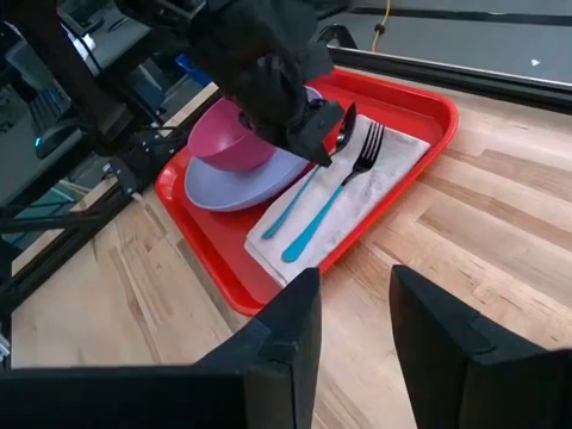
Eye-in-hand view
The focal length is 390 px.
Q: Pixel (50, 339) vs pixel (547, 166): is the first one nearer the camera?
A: no
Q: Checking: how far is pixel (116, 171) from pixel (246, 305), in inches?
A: 20.1 in
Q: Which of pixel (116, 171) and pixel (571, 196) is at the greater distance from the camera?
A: pixel (116, 171)
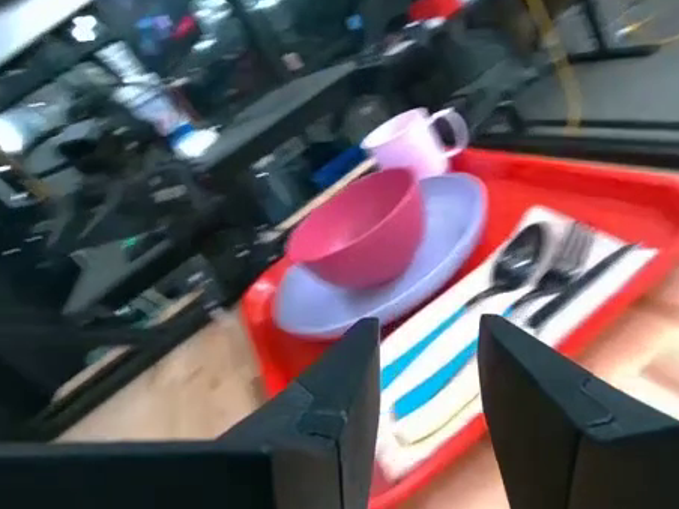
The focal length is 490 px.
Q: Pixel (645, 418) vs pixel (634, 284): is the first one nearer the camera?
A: yes
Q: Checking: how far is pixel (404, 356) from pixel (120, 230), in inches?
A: 12.5 in
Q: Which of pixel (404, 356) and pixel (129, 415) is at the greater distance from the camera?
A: pixel (129, 415)
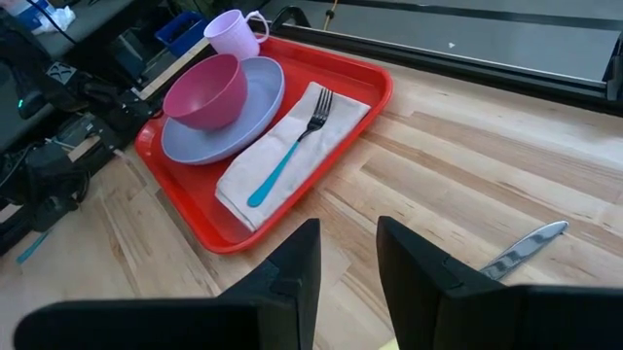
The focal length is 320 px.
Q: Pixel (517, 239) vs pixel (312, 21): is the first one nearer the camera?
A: yes
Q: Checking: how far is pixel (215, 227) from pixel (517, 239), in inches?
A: 14.2 in
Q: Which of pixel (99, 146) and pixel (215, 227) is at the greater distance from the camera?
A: pixel (99, 146)
